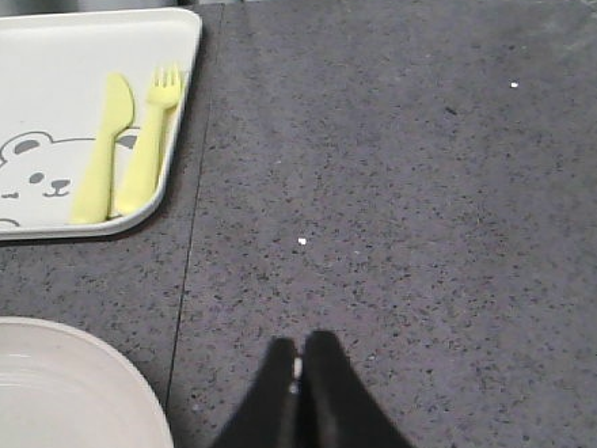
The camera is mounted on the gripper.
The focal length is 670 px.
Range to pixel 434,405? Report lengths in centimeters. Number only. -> 30.0
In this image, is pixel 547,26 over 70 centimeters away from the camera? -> no
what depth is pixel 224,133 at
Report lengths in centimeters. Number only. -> 45.9
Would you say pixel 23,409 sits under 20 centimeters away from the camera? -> no
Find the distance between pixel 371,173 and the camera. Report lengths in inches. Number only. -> 16.5
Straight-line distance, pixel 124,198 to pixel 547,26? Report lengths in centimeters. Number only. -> 36.0
